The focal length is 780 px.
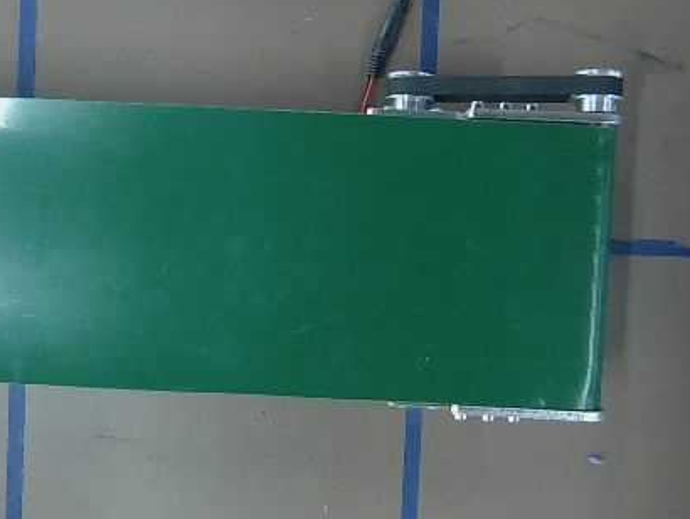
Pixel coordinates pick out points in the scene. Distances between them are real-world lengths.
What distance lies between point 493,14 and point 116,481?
36.7 cm

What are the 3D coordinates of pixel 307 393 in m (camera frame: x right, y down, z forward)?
(-0.020, 0.070, 0.408)

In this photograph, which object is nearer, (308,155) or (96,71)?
(308,155)

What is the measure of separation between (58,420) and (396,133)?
27.1 centimetres

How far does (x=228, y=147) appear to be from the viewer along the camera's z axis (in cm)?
40.2

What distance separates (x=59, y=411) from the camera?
47.3 centimetres

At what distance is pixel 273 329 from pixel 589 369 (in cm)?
16.8

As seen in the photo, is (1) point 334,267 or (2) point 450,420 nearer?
(1) point 334,267

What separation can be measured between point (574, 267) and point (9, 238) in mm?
297

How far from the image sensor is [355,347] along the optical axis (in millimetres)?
409

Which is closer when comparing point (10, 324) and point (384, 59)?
point (10, 324)

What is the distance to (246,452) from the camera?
0.479m

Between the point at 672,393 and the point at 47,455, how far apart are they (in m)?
0.388

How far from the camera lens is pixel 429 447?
0.484 metres

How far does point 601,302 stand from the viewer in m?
0.416

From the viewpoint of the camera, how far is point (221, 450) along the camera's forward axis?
47.9 centimetres

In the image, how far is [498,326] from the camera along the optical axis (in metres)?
0.412

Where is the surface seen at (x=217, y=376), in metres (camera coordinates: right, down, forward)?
(-0.067, 0.062, 0.407)

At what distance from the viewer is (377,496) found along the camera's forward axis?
484mm

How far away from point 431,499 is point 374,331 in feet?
0.461

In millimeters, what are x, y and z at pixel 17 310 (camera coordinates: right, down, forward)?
(-172, 27, 402)
